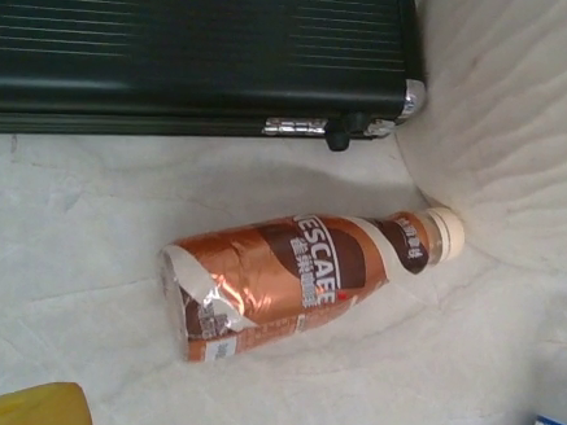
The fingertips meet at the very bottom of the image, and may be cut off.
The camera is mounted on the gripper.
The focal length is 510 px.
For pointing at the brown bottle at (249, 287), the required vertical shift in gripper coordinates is down.
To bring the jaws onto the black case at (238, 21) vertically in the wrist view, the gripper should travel 51 mm up.
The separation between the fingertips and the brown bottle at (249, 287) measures 135 mm.
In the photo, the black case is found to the left of the gripper.
